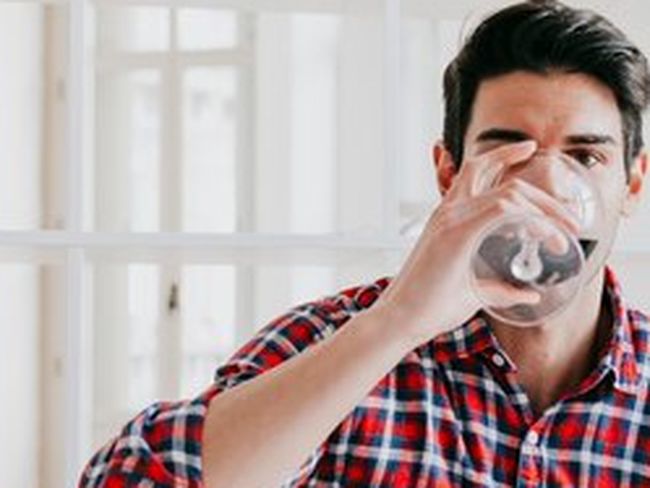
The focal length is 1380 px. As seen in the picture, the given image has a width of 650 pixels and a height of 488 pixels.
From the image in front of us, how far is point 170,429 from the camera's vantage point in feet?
3.66

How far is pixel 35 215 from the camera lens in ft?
21.6

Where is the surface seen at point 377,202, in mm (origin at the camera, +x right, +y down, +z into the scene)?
(71, -57, 1889)

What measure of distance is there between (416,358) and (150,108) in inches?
214

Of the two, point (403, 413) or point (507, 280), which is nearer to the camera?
point (507, 280)

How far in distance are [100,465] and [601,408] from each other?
1.48ft

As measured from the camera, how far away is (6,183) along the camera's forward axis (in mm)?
6029

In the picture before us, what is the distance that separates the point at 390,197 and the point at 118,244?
0.35 metres

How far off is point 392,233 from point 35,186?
4999 mm

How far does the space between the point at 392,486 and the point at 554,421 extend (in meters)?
0.16

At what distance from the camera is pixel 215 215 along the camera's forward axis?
6.41 meters

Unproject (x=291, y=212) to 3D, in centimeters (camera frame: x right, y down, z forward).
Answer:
(-15, -14, 615)

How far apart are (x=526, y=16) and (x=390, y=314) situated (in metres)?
0.49

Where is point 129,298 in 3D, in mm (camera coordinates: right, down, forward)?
(-917, 261, 6618)

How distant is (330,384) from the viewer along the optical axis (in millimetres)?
1038

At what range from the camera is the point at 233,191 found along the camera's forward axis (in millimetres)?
6416

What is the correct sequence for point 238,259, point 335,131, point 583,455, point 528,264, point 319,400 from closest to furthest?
point 528,264 < point 319,400 < point 583,455 < point 238,259 < point 335,131

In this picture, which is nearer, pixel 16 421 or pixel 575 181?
pixel 575 181

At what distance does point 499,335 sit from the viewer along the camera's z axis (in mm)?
1327

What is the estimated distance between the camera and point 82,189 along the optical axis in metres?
1.84

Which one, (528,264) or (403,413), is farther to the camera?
(403,413)

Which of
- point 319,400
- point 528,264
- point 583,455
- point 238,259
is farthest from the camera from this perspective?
point 238,259

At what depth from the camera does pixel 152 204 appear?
6500 millimetres
